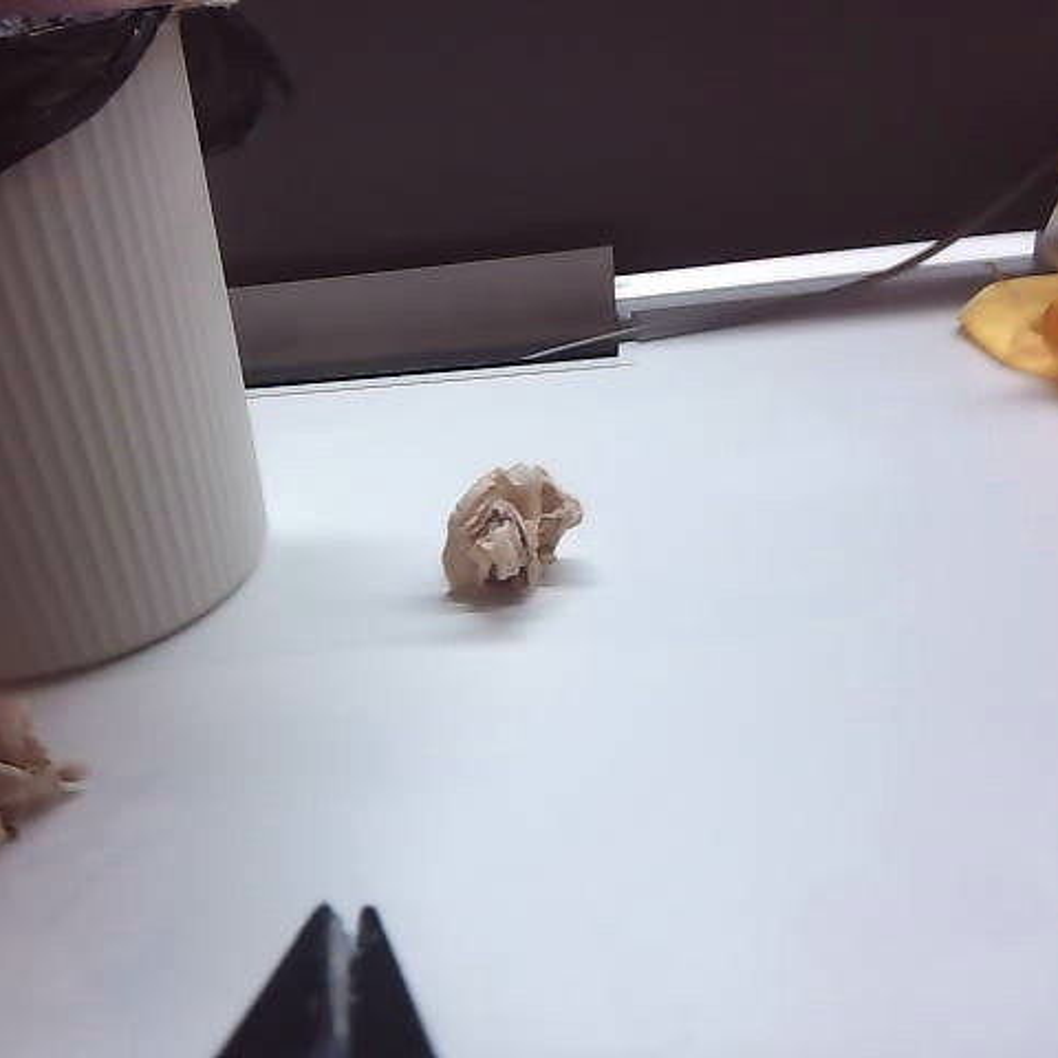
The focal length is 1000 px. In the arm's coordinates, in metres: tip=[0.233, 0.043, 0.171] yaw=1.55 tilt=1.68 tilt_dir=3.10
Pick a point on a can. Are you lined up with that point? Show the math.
Can: at (5, 397)
Spot straight below the gripper: below the picture
Gap right in the picture ≈ -0.158 m
Gap up in the picture ≈ 0.277 m
Picture right, in the arm's axes = (cos(yaw), sin(yaw)) = (cos(1.55), sin(1.55)) = (0.021, 1.000)
Picture up, in the arm's axes = (-sin(yaw), cos(yaw)) = (-1.000, 0.021)
Move = gap right × picture right + gap up × picture up = -0.158 × (0.021, 1.000) + 0.277 × (-1.000, 0.021) = (-0.280, -0.152) m
Goal = tip + move = (0.233, 0.043) + (-0.280, -0.152) = (-0.047, -0.109) m
Length of the move = √((-0.280)² + (-0.152)²) = 0.319 m
Lined up (within 0.02 m)? 0.319 ≥ 0.02, so no
